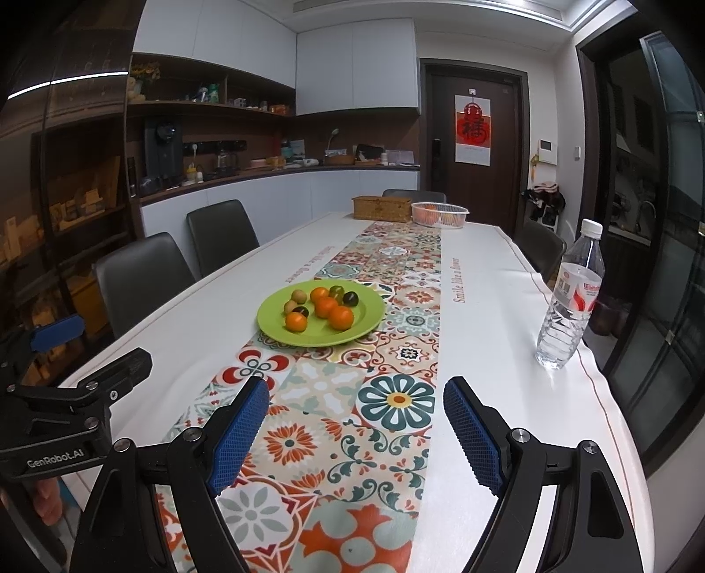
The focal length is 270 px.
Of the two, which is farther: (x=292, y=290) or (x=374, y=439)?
(x=292, y=290)

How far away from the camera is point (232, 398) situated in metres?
0.303

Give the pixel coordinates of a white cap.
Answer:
(591, 229)

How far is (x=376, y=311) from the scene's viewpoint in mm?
452

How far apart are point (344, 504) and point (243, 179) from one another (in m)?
1.579

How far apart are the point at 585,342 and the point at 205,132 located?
213.8 cm

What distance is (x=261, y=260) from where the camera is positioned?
74.7 centimetres

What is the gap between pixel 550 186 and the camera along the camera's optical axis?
1639 millimetres

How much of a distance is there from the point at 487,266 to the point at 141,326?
86.4cm

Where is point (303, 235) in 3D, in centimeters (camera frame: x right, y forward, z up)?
(-19.4, 96.4, 24.9)

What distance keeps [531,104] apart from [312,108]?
1.891 metres

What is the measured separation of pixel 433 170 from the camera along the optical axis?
7.272 ft

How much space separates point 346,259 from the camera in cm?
72.8

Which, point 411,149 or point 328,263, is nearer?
point 328,263

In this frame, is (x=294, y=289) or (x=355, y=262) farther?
(x=355, y=262)

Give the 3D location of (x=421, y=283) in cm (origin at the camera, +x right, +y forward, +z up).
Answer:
(14.3, 58.7, 4.4)

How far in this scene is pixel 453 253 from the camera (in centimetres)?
77.4

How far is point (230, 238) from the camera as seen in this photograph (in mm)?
1190
